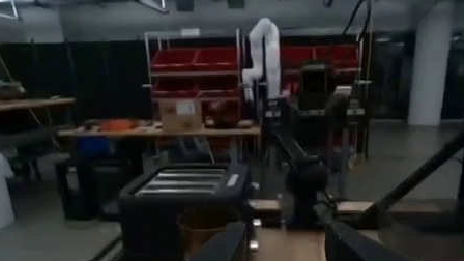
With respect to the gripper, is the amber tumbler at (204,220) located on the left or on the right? Left.
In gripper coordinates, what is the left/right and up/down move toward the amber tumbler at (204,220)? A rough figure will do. Go 10 cm left and 18 cm down.
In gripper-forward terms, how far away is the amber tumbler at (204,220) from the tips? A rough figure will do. Roughly 37 cm ahead of the tips.
